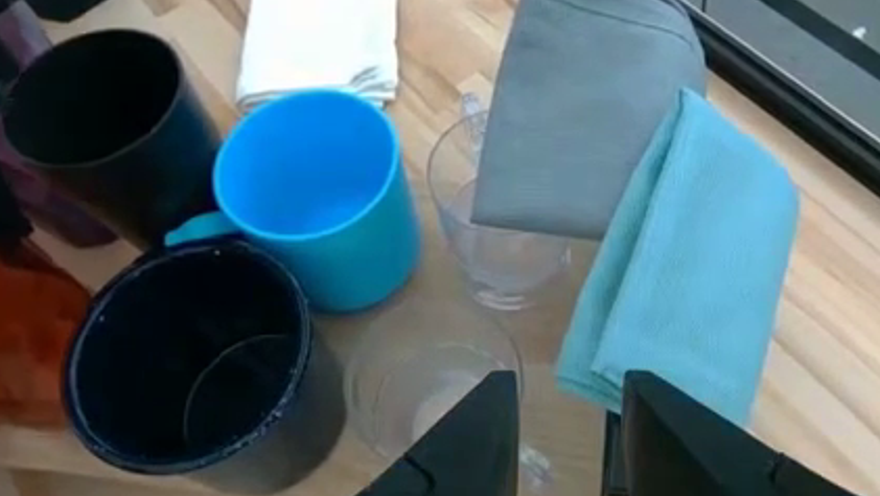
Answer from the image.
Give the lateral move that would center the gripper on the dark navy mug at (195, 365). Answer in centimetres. 17.8 cm left
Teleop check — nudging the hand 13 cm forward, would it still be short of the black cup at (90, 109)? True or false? True
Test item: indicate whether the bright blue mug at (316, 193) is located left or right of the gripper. Left
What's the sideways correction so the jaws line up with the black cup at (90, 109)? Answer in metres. 0.211 m left
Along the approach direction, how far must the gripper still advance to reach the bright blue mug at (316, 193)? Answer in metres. Around 0.273 m
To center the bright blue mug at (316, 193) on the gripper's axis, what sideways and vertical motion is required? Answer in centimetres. 12.0 cm left, then 3.2 cm down
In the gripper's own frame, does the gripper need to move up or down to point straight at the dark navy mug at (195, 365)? Down
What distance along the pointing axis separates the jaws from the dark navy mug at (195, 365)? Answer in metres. Around 0.221 m
